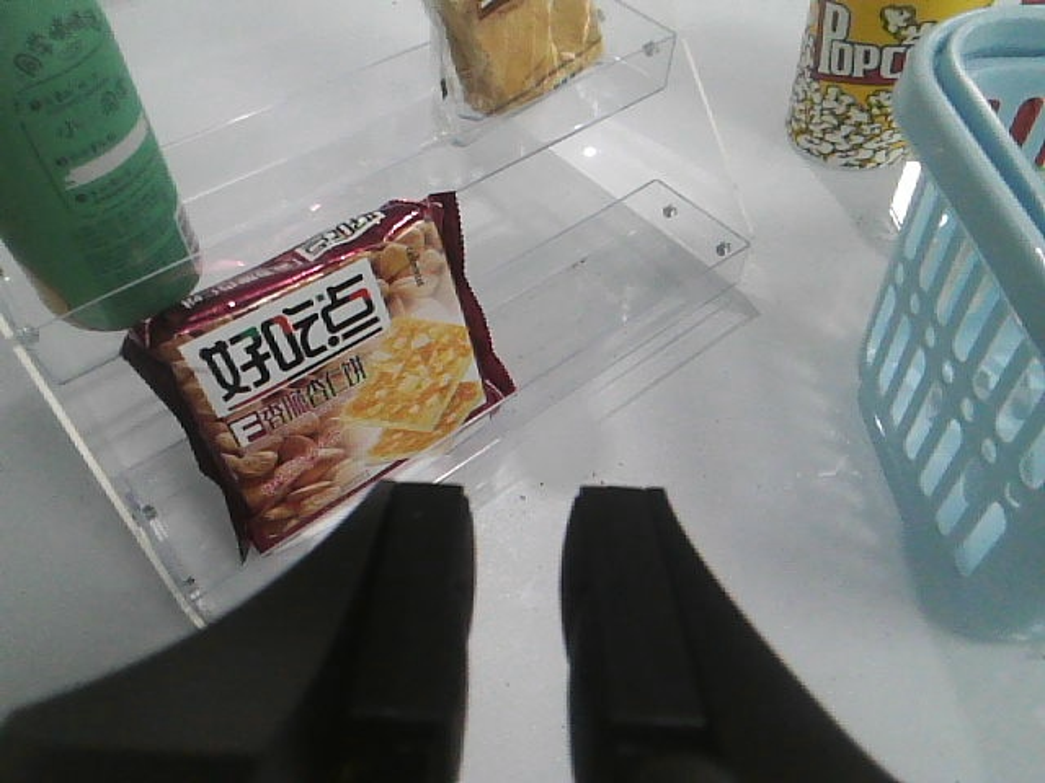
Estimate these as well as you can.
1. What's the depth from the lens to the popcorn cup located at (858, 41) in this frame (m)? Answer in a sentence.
The popcorn cup located at (858, 41) is at a depth of 0.484 meters.
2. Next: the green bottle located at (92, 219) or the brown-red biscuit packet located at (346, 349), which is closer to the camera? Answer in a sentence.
Looking at the green bottle located at (92, 219) and the brown-red biscuit packet located at (346, 349), what sits nearer the lens is the green bottle.
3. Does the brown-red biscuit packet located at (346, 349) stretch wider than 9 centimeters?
Yep.
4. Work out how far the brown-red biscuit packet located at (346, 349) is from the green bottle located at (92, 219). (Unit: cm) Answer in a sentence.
A straight line from the brown-red biscuit packet located at (346, 349) to the green bottle located at (92, 219) would be 10.2 centimeters long.
